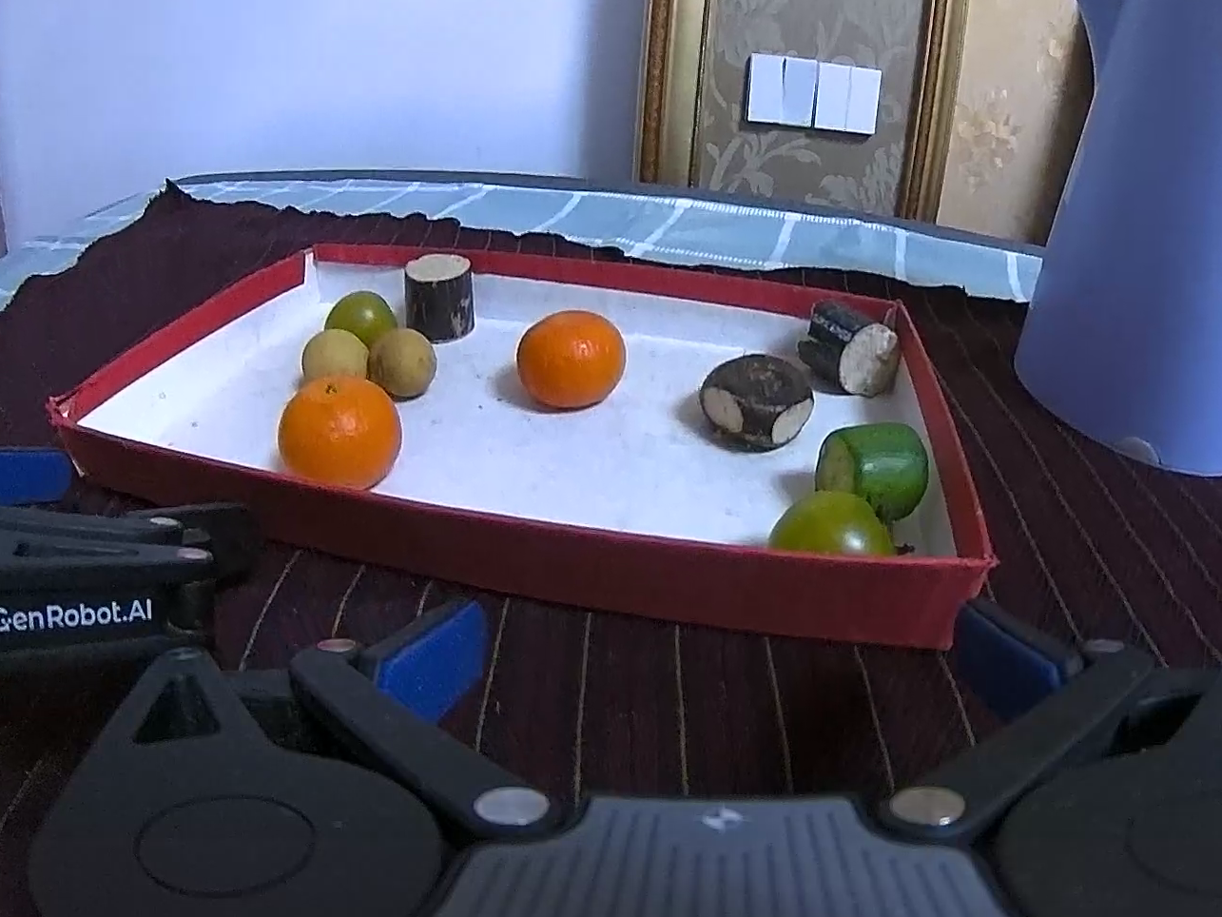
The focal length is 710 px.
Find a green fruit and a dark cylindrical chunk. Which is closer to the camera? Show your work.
Green fruit: pixel (840, 524), depth ≈ 18.1 cm
Dark cylindrical chunk: pixel (438, 280), depth ≈ 30.0 cm
Depths: 18.1 < 30.0
Answer: green fruit
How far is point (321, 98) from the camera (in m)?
0.83
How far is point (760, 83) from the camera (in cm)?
81.8
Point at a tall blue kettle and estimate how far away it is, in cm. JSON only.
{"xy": [1168, 331], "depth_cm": 26.6}
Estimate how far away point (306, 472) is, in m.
0.20
